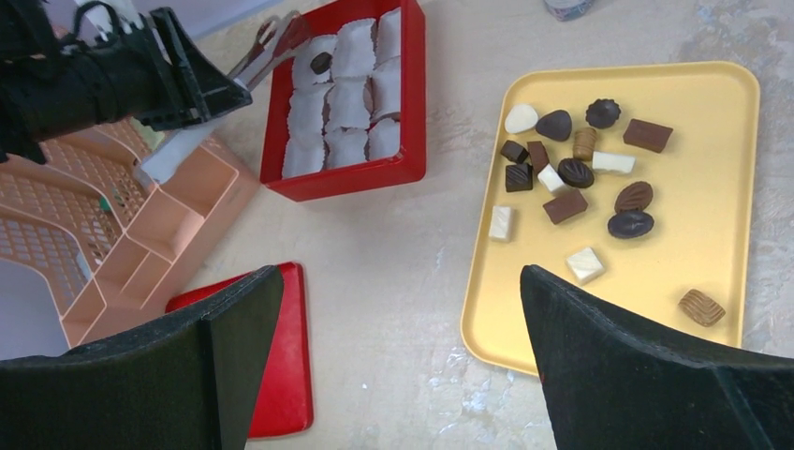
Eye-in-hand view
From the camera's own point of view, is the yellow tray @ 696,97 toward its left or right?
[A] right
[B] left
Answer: A
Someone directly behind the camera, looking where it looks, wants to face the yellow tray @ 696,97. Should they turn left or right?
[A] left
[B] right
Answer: B
